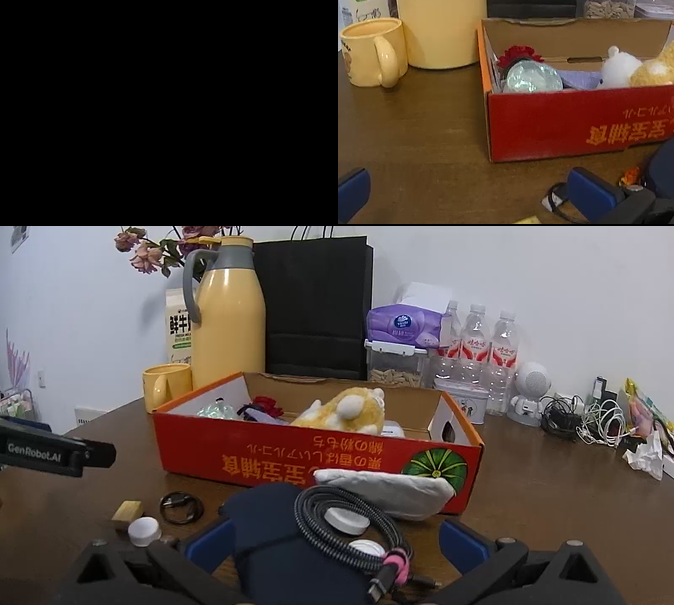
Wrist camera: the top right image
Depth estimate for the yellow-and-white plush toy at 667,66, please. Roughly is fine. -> Approximately 25 centimeters.
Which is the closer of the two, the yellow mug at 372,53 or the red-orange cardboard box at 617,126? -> Should be the red-orange cardboard box.
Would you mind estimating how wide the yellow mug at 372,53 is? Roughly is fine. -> Looks like 9 centimeters.
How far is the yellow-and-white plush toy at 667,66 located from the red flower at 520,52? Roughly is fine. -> Somewhere around 20 centimeters.
